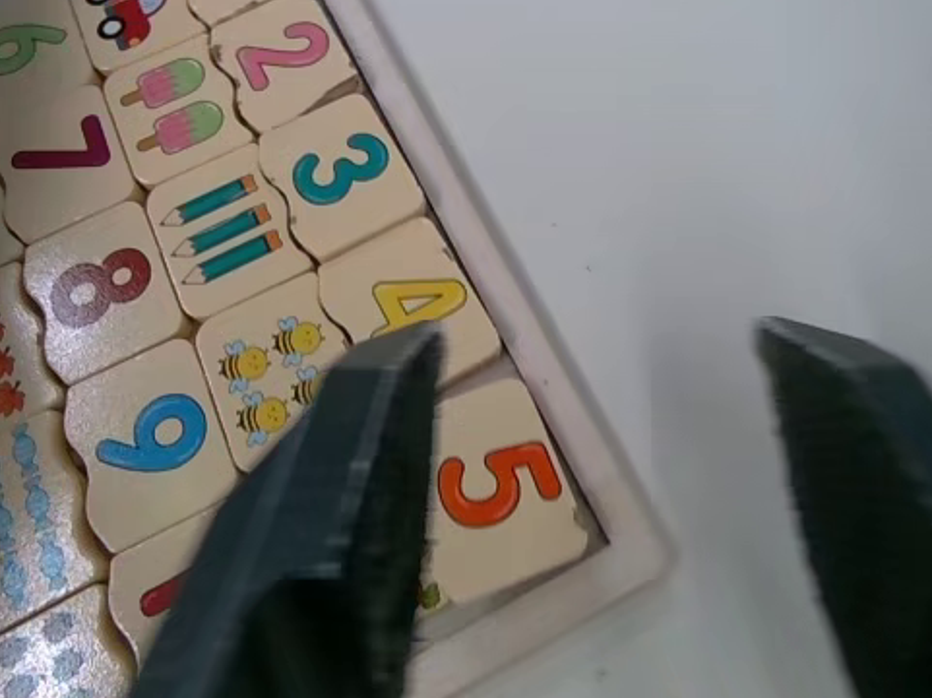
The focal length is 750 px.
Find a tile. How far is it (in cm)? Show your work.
Position in the image: (97, 282)
Endpoints: (45, 315), (163, 265)
Size in pixels = √((163 - 45)² + (315 - 265)²) = 128 px
Physical size ≈ 2.6 cm
Depth = focal length · physical size / size in pixels = 750 · 2.6 / 128 = 15.2 cm
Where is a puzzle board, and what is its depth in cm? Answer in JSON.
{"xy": [188, 185], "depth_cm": 16.4}
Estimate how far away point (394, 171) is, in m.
0.16
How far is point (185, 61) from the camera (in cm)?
17.8
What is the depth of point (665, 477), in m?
0.14
